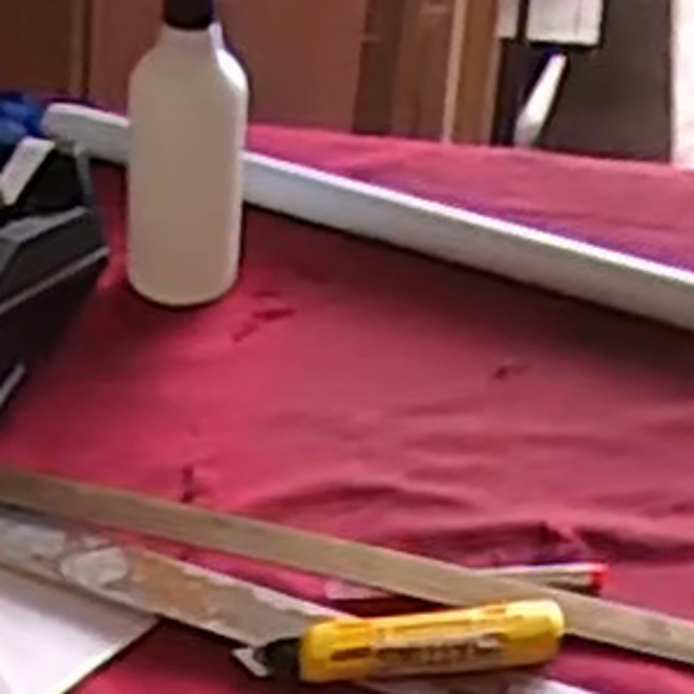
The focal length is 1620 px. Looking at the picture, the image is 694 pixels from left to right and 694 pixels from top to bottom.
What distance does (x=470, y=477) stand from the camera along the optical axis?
2.944 feet

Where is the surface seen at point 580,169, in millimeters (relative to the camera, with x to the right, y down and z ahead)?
(158, -120, 1145)

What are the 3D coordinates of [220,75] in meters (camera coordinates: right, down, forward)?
(-0.074, -0.157, 0.956)

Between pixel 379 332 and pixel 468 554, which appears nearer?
pixel 468 554

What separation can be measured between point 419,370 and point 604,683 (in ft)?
0.827

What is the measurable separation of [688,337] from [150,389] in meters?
0.330

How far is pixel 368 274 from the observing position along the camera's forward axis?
41.95 inches

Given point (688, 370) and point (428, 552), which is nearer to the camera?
point (428, 552)

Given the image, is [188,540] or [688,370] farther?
[688,370]

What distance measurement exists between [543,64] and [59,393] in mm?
1653

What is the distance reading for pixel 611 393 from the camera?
0.966 m

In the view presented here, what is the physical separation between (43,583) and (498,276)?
39.2 centimetres

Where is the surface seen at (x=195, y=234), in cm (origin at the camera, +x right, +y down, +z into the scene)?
(-9.5, -7.0, 101.4)

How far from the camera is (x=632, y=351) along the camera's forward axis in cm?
101.0

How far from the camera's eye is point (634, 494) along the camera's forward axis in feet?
2.913

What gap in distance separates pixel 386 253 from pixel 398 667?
384 millimetres

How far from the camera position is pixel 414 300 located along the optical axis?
1.037 metres

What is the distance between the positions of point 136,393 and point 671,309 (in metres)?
0.329

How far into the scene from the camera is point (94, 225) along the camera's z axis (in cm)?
101.0

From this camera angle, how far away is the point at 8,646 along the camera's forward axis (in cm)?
76.8

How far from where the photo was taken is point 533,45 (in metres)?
2.391
